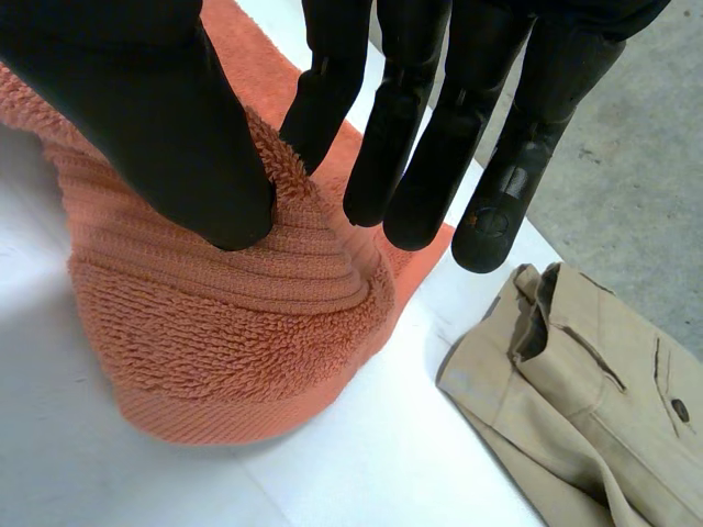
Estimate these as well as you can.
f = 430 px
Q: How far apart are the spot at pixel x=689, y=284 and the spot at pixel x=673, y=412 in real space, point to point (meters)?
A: approximately 0.345 metres
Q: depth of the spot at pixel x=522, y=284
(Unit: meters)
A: approximately 0.381 metres
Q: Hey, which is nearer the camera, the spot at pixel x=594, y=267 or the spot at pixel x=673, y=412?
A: the spot at pixel x=673, y=412
